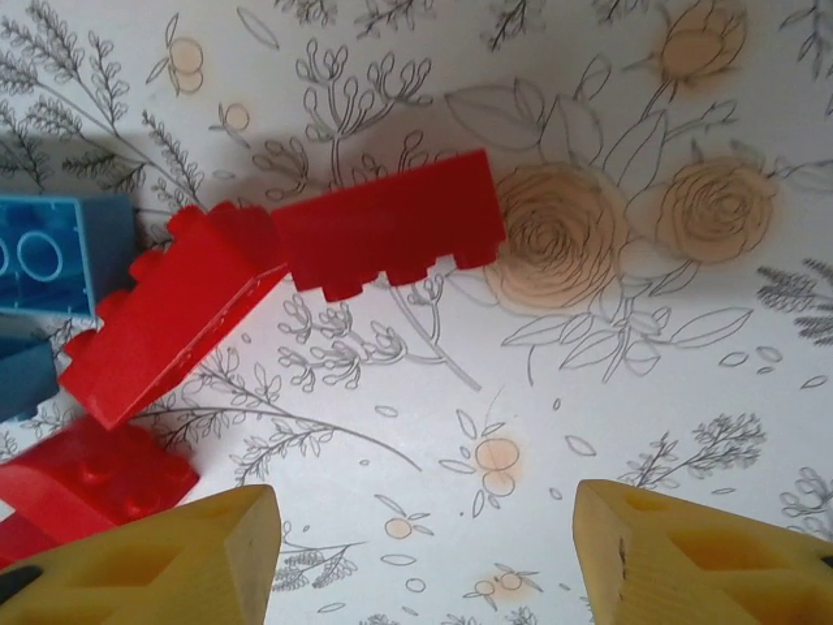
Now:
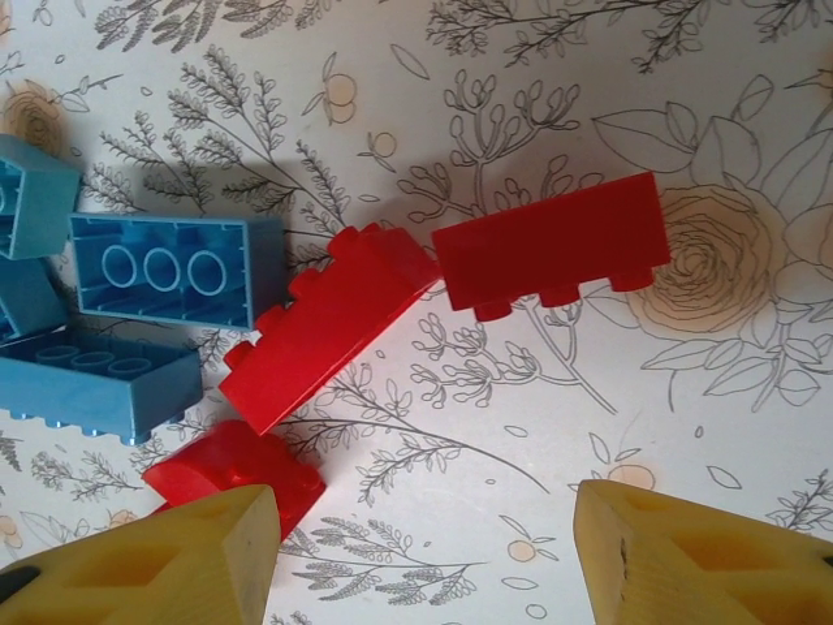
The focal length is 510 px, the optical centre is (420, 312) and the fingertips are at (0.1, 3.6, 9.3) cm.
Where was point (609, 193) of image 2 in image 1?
[446, 170]
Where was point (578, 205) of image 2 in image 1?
[418, 182]
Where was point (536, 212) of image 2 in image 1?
[378, 190]
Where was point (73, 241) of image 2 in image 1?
out of view
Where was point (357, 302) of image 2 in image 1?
[200, 286]
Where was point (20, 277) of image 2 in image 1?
out of view
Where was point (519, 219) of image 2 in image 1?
[362, 197]
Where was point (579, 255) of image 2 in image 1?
[423, 234]
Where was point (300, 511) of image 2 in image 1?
[166, 505]
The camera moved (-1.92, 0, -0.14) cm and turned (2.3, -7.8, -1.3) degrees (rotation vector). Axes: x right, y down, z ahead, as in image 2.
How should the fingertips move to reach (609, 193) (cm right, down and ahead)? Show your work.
In image 1: (446, 170)
Lens distortion: small
With the camera's turn undone = (446, 170) rotated by (-2.3, 7.8, 1.3) degrees = (519, 191)
Parallax in x = 519 − 609 = -90 px
Pixels from centre = 519 − 420 = 99 px
Depth = (focal length × move right − pixels from centre × move ahead) / parallax = (510 × (-1.92) − 99 × (-0.14)) / (-90) = (-979.2 − (-13.86)) / (-90) = -965.34 / (-90) = 10.7 cm
Right of the camera = (x − centre x) × depth / focal length = (609 − 420) × 10.7 / 510 = 4.0 cm
Down from the camera = (y − centre y) × depth / focal length = (193 − 312) × 10.7 / 510 = -2.5 cm
Offset = (right, down, depth) − fingertips = (4.0, -2.5, 10.7) − (0.1, 3.6, 9.3) = (3.9, -6.1, 1.4) cm
If I closed now, would that point be between the fingertips? no
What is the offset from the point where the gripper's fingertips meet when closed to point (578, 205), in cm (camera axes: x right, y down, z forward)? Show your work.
In image 1: (418, 182)
Lens distortion: small
With the camera's turn undone = (418, 182) rotated by (-2.3, 7.8, 1.3) degrees = (490, 203)
Parallax in x = 490 − 578 = -88 px
Pixels from centre = 490 − 420 = 70 px
Depth = (focal length × move right − pixels from centre × move ahead) / parallax = (510 × (-1.92) − 70 × (-0.14)) / (-88) = (-979.2 − (-9.8)) / (-88) = -969.4 / (-88) = 11.0 cm
Right of the camera = (x − centre x) × depth / focal length = (578 − 420) × 11.0 / 510 = 3.4 cm
Down from the camera = (y − centre y) × depth / focal length = (205 − 312) × 11.0 / 510 = -2.3 cm
Offset = (right, down, depth) − fingertips = (3.4, -2.3, 11.0) − (0.1, 3.6, 9.3) = (3.3, -5.9, 1.7) cm
If I closed now, would that point be between the fingertips? no
